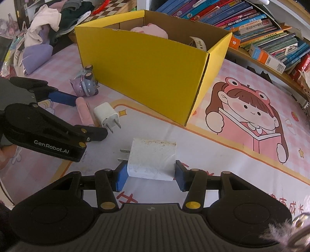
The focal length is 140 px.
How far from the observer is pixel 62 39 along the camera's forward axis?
384 millimetres

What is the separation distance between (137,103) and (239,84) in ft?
0.879

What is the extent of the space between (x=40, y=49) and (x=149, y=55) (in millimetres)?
404

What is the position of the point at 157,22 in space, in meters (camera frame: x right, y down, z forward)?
(0.019, -0.277, 0.305)

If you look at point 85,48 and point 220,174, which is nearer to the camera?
point 220,174

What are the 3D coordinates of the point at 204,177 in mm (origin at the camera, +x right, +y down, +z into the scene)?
(36, 32, 87)

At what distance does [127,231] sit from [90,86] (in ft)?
0.757

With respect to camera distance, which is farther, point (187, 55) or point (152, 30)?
point (152, 30)

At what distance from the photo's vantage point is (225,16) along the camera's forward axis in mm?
339

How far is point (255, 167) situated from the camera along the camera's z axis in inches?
6.86

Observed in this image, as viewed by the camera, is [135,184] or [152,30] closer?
[135,184]

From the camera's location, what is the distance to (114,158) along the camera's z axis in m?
0.179

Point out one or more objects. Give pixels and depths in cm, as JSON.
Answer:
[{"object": "large white charger", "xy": [152, 160], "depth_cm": 13.9}, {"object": "table", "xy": [242, 170], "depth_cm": 17.2}]

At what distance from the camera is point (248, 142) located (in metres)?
0.202

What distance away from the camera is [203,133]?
20.7 centimetres

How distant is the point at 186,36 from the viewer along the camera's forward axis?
11.45 inches

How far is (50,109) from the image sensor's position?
8.83 inches

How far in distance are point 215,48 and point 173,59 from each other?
0.053 meters
